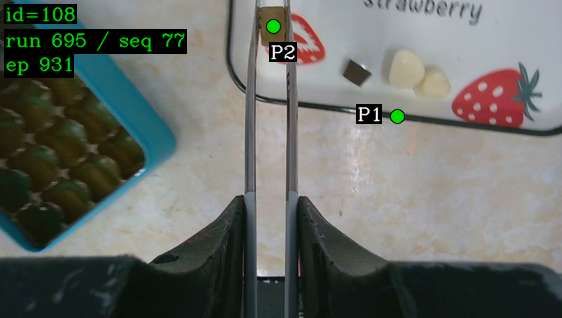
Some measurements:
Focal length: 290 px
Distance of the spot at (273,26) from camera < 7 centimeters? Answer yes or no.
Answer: no
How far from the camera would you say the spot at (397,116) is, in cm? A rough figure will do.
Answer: 28 centimeters
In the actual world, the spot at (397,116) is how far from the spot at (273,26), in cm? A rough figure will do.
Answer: 18 centimeters
